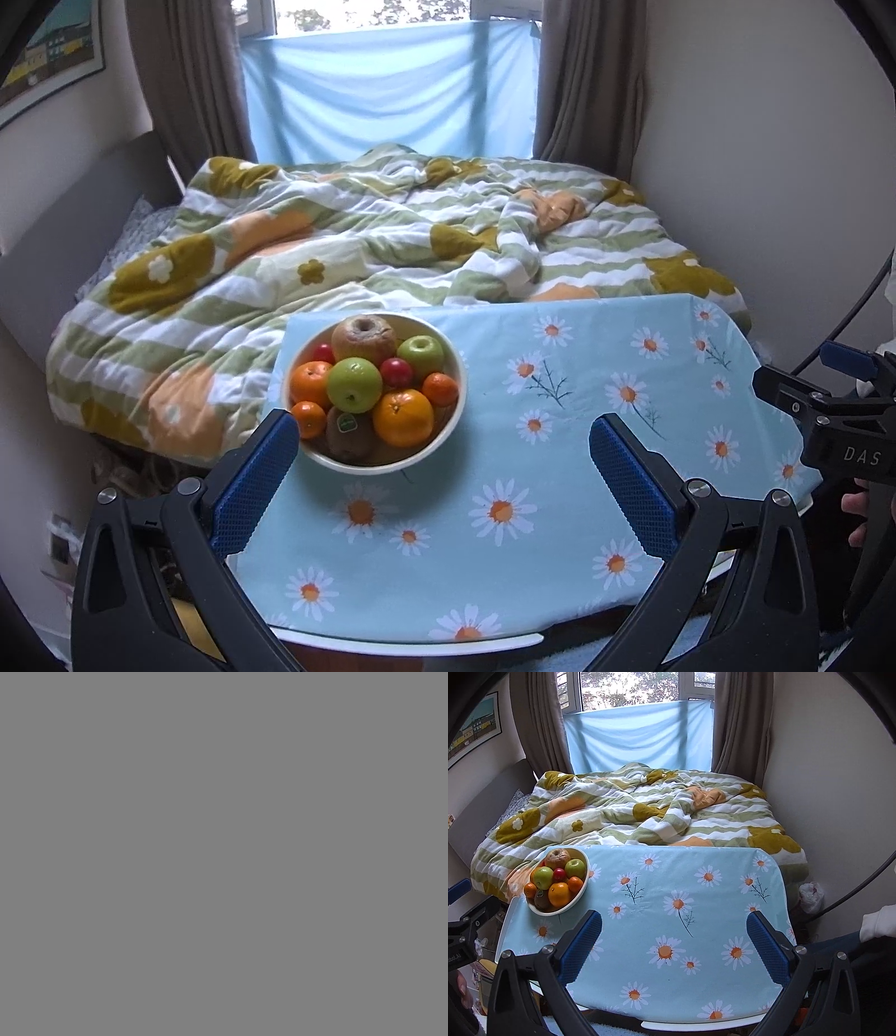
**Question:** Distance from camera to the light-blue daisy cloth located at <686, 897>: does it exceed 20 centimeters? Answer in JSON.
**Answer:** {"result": true}

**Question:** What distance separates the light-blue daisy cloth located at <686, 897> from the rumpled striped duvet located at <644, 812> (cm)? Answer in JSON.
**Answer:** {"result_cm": 54.9}

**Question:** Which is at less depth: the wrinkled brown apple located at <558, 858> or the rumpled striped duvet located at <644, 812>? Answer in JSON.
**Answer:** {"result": "wrinkled brown apple"}

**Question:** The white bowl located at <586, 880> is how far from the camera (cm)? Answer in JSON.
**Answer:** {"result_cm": 33.7}

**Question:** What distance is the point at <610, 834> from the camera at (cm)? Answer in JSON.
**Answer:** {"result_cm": 72.7}

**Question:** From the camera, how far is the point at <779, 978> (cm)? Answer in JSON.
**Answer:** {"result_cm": 5.7}

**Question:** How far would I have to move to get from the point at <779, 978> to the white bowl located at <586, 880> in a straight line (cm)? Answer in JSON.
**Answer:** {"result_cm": 36.9}

